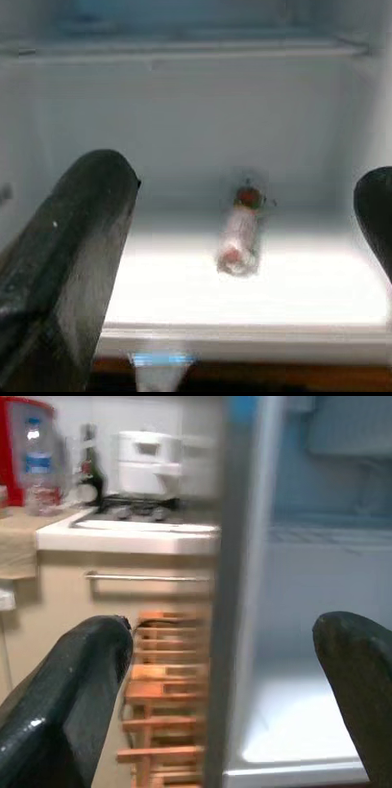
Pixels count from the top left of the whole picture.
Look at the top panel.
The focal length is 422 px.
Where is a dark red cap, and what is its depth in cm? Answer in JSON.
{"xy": [248, 197], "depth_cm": 44.1}
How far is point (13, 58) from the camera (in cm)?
36.8
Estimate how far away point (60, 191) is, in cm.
7.8
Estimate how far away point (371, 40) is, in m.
0.33
